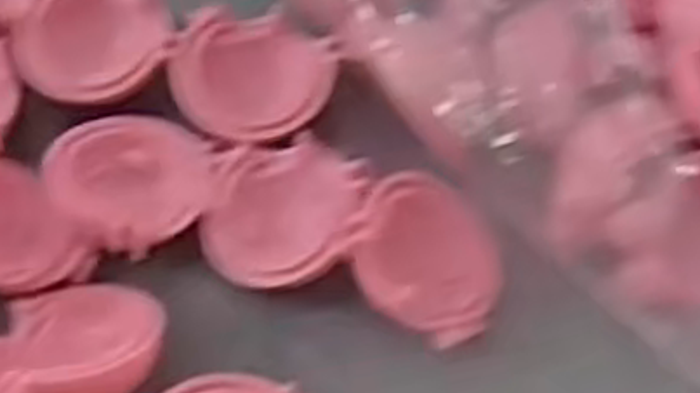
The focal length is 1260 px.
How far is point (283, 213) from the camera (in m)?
0.225
